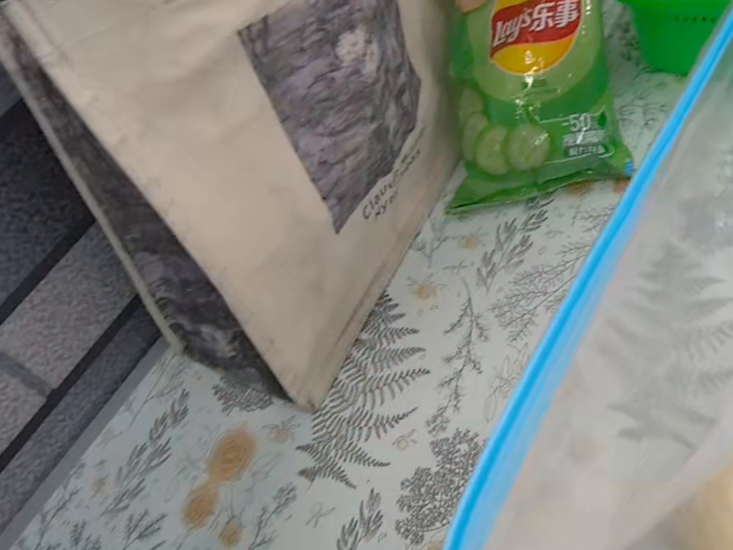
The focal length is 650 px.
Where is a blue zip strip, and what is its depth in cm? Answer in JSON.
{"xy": [490, 487], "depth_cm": 10.2}
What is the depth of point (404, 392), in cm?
49.0
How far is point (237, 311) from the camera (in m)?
0.435
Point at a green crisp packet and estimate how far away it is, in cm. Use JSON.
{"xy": [528, 62], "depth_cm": 50.3}
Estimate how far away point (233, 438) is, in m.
0.509
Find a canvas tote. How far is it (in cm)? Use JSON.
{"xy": [214, 30], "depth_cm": 35.1}
